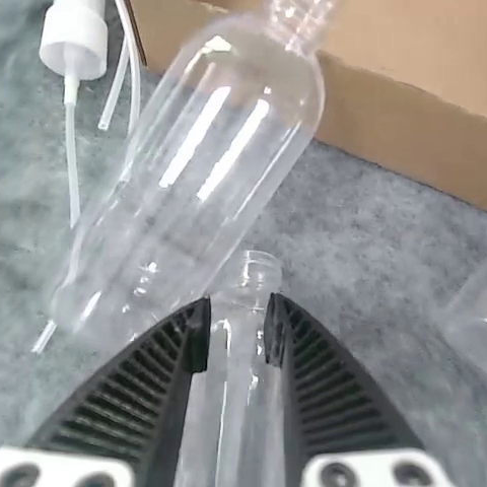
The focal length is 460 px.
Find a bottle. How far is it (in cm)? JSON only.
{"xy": [228, 121], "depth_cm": 14.4}
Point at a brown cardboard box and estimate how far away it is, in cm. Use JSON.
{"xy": [444, 70], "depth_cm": 19.6}
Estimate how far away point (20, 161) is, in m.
0.173
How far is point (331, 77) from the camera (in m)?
0.144
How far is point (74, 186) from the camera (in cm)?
17.0
